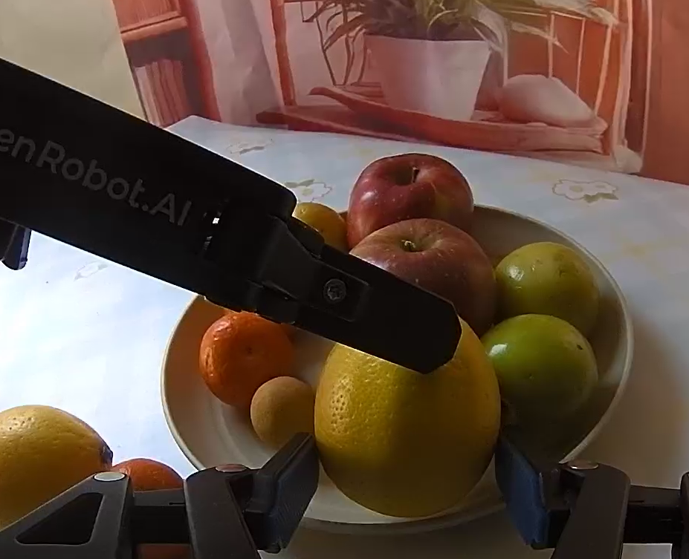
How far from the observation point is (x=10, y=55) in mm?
843

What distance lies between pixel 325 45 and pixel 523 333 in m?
0.502

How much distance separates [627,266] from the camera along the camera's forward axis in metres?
0.266

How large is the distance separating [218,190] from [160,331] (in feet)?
0.781

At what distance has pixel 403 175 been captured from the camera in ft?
0.844

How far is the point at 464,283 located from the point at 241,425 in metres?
0.107

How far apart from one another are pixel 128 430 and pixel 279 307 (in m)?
0.173

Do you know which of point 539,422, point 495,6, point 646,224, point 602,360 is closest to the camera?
point 539,422

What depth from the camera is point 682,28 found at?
0.362 meters

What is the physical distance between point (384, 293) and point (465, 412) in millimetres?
34

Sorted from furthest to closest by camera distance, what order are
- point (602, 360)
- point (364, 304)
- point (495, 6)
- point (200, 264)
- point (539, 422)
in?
point (495, 6) → point (602, 360) → point (539, 422) → point (364, 304) → point (200, 264)

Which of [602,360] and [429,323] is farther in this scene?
[602,360]

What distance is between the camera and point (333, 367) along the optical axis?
0.447ft

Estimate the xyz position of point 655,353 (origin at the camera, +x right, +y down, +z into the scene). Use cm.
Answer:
(13.5, 3.1, 21.3)

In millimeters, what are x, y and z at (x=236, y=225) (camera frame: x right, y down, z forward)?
(-15, -8, 76)

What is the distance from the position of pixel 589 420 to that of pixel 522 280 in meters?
0.061

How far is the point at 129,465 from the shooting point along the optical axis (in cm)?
17.7

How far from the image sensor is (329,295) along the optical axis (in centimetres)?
11.0

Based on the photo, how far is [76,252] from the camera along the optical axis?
39.9 cm

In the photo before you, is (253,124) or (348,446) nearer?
(348,446)

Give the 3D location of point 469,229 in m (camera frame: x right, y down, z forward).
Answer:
(0.058, -0.024, 0.255)

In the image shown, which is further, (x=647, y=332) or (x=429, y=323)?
(x=647, y=332)

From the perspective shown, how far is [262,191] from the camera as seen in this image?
7.8 centimetres
